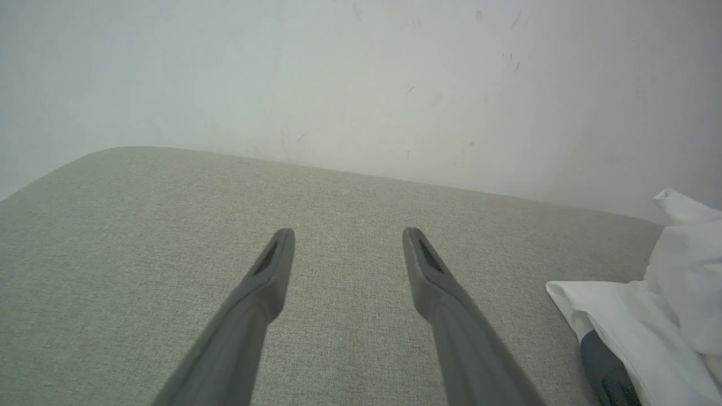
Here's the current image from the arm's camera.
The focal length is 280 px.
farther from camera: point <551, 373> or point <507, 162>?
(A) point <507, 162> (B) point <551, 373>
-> A
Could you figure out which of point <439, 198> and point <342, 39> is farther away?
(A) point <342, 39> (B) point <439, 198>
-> A
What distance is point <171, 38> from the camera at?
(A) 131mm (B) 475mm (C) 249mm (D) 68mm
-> B
